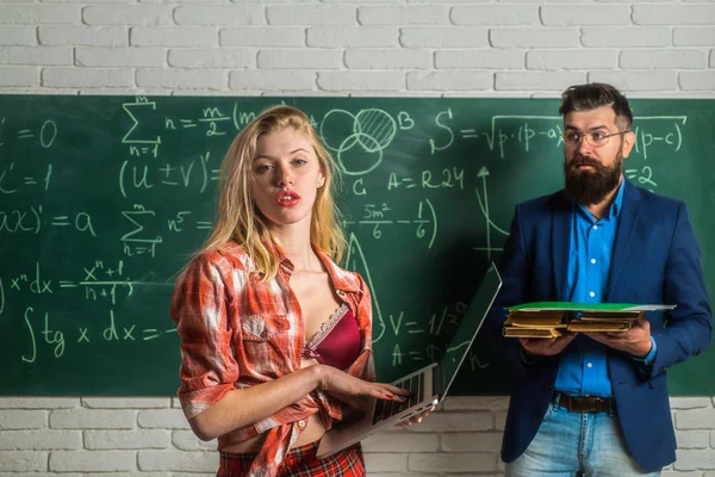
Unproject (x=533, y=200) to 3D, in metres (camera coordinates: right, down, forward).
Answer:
(0.59, -0.13, 2.35)

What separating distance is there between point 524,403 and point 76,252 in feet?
5.85

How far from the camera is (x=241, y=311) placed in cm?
140

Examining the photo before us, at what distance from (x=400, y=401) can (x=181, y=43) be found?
1.89 metres

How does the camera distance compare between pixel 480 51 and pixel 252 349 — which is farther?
pixel 480 51

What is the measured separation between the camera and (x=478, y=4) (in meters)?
2.75

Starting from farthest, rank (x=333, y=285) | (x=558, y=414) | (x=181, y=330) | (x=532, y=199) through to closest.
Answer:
(x=532, y=199) > (x=558, y=414) > (x=333, y=285) > (x=181, y=330)

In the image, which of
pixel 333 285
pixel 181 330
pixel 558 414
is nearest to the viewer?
pixel 181 330

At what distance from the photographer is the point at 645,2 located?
109 inches

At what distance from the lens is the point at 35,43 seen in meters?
2.77

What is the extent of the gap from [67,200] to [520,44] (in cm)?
188

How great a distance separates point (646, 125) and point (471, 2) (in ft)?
2.75

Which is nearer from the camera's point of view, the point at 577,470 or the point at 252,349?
the point at 252,349

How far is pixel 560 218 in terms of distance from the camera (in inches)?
88.4

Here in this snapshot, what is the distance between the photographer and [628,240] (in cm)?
212

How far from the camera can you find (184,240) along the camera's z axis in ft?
9.02

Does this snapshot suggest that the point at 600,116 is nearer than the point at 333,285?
No

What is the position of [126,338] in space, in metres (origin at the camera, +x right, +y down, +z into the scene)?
(-0.90, 0.39, 2.74)

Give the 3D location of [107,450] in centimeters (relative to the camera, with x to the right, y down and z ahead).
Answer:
(-98, 83, 274)

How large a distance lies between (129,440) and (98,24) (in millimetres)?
1638

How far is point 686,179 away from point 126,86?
7.30 ft

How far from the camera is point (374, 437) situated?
2.76 meters

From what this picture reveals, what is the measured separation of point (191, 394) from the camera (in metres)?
1.34
